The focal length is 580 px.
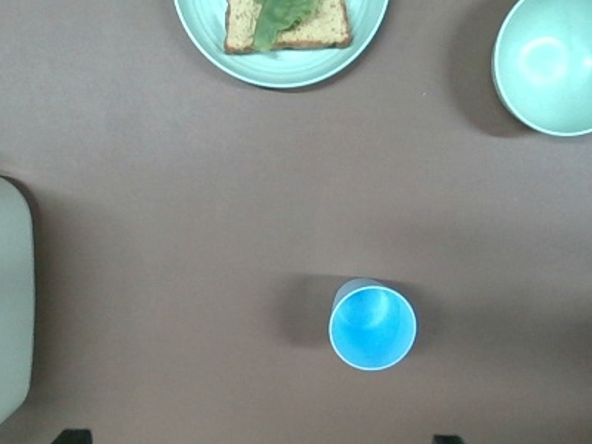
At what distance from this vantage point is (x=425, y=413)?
598mm

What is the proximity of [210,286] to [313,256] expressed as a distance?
0.108 m

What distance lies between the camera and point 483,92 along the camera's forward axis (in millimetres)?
559

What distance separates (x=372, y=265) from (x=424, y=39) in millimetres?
224

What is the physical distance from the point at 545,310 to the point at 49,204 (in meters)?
0.514

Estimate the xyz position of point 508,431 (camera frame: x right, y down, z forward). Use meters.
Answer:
(0.227, 0.224, 0.601)

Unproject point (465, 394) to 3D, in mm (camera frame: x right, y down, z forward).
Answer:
(179, 182, 596)

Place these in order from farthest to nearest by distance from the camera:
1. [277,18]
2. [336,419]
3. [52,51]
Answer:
1. [336,419]
2. [52,51]
3. [277,18]

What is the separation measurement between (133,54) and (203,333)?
284 millimetres

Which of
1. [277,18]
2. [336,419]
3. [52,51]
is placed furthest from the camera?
[336,419]

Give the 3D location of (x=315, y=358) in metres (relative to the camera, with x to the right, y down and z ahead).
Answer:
(0.021, 0.143, 0.591)

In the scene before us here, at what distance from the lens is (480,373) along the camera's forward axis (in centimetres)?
59.3

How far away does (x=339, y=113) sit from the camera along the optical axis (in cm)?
56.2

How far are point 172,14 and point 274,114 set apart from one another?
0.134m

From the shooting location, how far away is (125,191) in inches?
22.46

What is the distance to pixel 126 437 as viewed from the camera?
0.602 m

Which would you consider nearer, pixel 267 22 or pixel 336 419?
pixel 267 22

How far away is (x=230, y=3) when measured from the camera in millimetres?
532

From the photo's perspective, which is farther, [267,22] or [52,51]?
[52,51]

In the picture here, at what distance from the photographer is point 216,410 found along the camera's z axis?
59.8 centimetres

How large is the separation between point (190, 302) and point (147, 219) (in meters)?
0.094

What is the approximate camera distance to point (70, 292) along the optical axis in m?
0.583

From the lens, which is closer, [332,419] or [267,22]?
[267,22]
